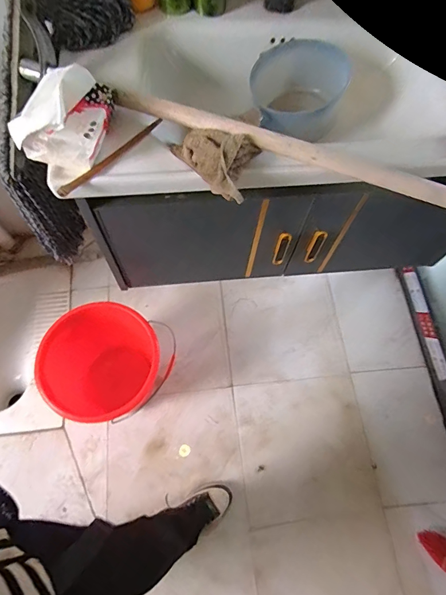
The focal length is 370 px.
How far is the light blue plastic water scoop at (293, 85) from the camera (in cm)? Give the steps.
Opposite edges: (304, 38), (304, 141)
True span ≈ 19.1 cm
Span in the image = 141 - 38 = 103 px
Distance = focal length × true span / span in the image = 370 × 19.1 / 103 = 68.6 cm
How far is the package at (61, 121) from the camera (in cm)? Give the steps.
Opposite edges: (92, 74), (29, 159)
True span ≈ 14.2 cm
Span in the image = √((92 - 29)² + (159 - 74)²) = 106 px
Distance = focal length × true span / span in the image = 370 × 14.2 / 106 = 49.6 cm
